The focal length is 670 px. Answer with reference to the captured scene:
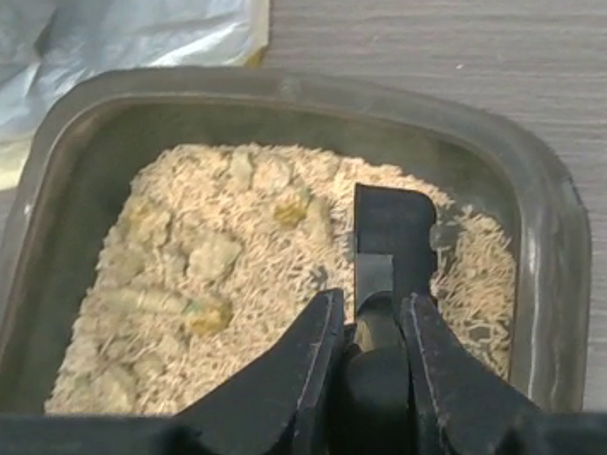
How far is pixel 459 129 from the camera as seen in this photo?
25.1 cm

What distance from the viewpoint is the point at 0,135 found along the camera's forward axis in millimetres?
398

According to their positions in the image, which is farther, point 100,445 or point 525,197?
point 525,197

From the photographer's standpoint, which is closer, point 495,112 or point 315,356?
point 315,356

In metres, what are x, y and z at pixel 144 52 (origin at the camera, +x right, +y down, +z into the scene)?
(-0.086, -0.097, 0.382)

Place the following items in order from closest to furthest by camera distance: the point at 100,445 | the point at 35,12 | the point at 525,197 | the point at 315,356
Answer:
the point at 100,445, the point at 315,356, the point at 525,197, the point at 35,12

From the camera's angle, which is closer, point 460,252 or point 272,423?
point 272,423

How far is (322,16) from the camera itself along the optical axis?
40.6 centimetres

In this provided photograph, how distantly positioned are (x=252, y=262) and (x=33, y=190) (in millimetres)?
117

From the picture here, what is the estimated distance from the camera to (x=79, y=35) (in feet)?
1.226

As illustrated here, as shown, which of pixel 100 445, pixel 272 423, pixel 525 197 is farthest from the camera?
pixel 525 197

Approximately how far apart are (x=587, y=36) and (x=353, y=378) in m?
0.324

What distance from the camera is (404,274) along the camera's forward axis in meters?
0.209

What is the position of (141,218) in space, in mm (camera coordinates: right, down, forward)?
(-85, -5, 368)

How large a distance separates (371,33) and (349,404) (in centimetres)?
32.5

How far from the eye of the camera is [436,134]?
0.833ft

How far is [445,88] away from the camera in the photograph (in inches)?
14.72

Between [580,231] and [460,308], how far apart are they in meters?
0.086

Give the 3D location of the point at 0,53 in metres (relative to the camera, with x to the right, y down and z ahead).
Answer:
(-0.151, -0.088, 0.357)

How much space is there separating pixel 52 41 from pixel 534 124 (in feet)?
0.856

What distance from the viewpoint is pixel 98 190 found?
0.369 metres

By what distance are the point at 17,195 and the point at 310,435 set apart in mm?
253

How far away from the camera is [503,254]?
34.0cm
